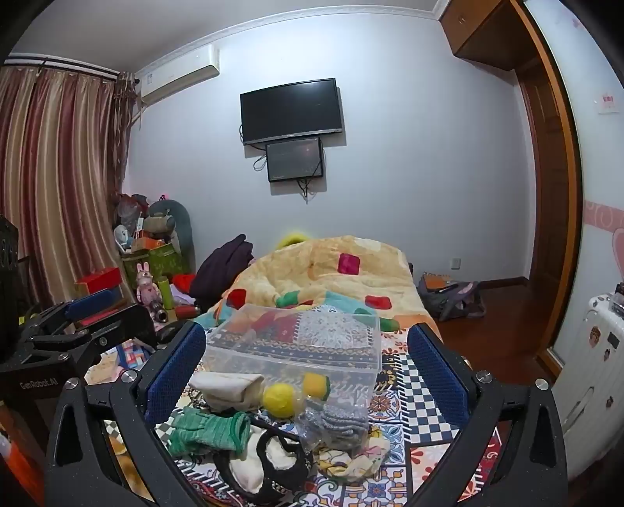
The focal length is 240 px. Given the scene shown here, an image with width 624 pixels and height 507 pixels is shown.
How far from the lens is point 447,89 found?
1.290 m

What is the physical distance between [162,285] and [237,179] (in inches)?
40.01

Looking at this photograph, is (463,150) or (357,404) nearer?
(357,404)

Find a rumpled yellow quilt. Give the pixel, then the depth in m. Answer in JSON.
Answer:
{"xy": [335, 269], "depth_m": 0.931}

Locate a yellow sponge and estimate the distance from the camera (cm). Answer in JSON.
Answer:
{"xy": [317, 385], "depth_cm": 25.1}

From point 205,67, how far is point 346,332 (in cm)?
214.3

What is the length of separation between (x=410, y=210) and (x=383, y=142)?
0.531 meters

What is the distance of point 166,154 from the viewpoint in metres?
1.768

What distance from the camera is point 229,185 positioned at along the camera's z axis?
1777 mm

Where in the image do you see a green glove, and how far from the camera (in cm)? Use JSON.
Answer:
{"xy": [207, 429], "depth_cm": 20.3}

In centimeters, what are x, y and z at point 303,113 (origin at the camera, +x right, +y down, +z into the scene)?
(-1.3, -102.8, 148.1)

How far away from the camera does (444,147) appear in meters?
1.449

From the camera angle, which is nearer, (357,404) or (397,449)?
(397,449)

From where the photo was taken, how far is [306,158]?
5.140 ft

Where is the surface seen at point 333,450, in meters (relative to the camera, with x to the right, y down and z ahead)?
(0.030, 0.200, 0.193)

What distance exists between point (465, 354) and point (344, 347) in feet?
3.503

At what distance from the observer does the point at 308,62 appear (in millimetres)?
1410

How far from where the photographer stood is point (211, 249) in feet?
6.421

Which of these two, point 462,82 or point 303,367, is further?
point 462,82

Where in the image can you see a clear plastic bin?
(304, 347)

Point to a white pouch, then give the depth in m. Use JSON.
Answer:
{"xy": [226, 388], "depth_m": 0.247}

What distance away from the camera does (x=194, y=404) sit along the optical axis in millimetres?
279

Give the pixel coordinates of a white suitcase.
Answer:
[597, 367]
